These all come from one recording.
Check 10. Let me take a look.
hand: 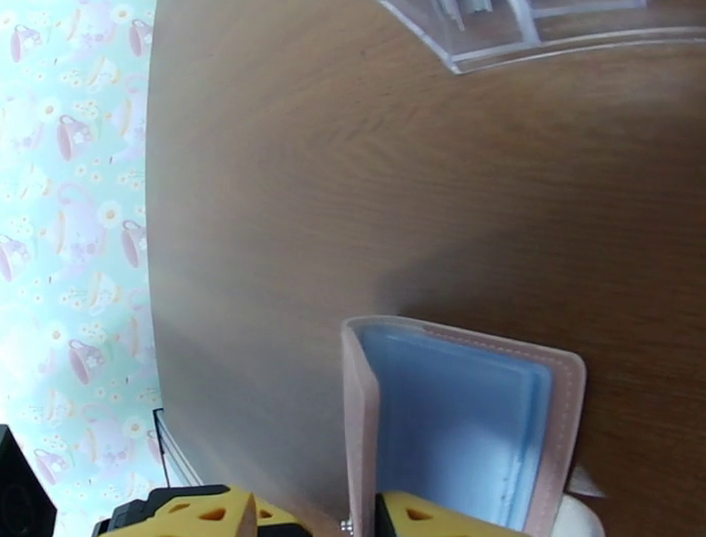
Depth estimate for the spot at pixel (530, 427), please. approx. 4.1 inches
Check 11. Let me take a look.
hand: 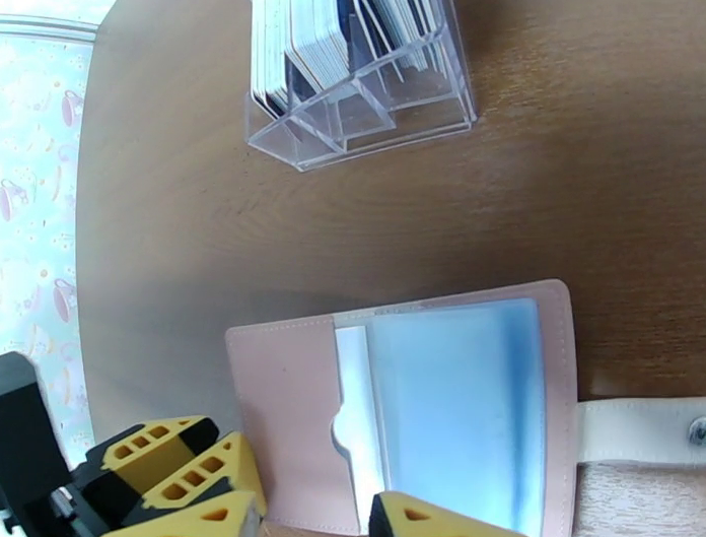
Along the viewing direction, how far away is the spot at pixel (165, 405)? approx. 12.8 inches
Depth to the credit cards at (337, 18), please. approx. 4.3 inches
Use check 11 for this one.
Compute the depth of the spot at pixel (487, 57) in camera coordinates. approx. 5.7 inches
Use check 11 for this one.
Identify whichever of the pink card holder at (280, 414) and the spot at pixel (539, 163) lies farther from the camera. the pink card holder at (280, 414)
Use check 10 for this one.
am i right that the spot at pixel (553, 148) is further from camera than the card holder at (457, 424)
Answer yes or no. no
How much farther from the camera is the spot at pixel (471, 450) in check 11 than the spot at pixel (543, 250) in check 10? 1.5 inches
